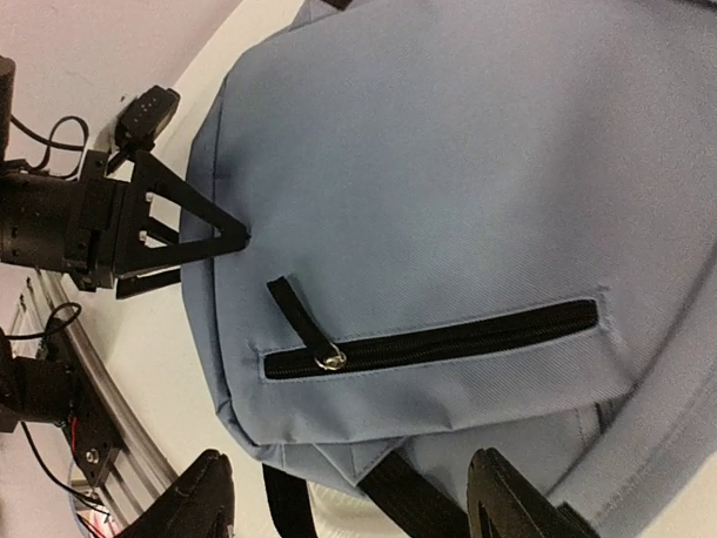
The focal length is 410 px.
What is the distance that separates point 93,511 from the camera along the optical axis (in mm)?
286

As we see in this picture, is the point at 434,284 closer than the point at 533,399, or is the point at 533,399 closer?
the point at 533,399

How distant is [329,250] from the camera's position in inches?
8.78

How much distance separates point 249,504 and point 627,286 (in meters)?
0.263

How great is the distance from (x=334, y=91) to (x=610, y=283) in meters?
0.206

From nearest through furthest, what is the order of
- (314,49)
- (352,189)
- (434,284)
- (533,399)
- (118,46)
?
(533,399) < (434,284) < (352,189) < (314,49) < (118,46)

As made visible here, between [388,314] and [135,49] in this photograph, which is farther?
[135,49]

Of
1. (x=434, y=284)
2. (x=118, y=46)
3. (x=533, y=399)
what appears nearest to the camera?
(x=533, y=399)

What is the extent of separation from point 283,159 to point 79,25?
333 millimetres

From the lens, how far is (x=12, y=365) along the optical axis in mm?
266

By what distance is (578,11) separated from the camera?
0.192 meters

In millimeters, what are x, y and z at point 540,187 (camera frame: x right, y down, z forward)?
(90, -40, 185)

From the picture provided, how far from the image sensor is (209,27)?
440 mm

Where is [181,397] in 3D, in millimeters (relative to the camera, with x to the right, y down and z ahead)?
(-139, 101, 287)

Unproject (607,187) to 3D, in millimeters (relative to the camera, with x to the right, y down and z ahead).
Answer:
(121, -40, 169)

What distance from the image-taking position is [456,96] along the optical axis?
218 millimetres

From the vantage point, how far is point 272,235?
241 mm

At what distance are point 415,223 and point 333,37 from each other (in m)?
0.168

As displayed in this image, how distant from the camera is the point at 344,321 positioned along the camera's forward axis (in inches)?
8.18

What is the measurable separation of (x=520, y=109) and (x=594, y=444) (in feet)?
0.570

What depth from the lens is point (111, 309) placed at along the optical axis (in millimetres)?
356

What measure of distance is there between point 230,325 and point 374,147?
0.135 metres

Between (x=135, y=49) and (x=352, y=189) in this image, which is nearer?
(x=352, y=189)
